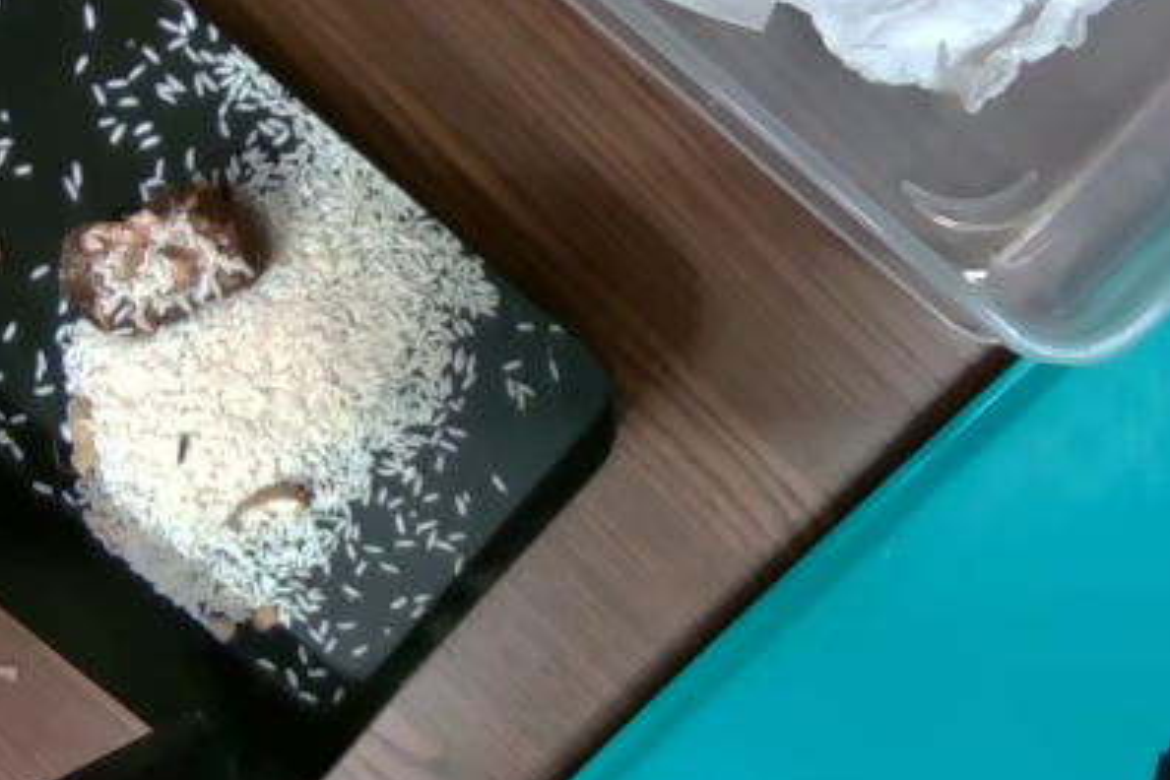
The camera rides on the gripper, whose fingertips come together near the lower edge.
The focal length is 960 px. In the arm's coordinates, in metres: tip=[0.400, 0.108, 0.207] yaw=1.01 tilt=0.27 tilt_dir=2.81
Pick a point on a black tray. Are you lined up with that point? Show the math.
Black tray: at (432, 536)
Going straight down, the gripper lands at: (739, 407)
Error right in the image ≈ -0.102 m
Error up in the image ≈ -0.045 m
Image right, in the arm's axes = (cos(yaw), sin(yaw)) = (cos(1.01), sin(1.01)) = (0.532, 0.847)
Image up, in the arm's axes = (-sin(yaw), cos(yaw)) = (-0.847, 0.532)
Move = error right × image right + error up × image up = -0.102 × (0.532, 0.847) + (-0.045) × (-0.847, 0.532) = (-0.016, -0.110) m
New position = tip + move = (0.400, 0.108) + (-0.016, -0.110) = (0.384, -0.002) m
Distance to move = √((-0.016)² + (-0.110)²) = 0.111 m
Lined up (within 0.02 m)? 0.111 ≥ 0.02, so no
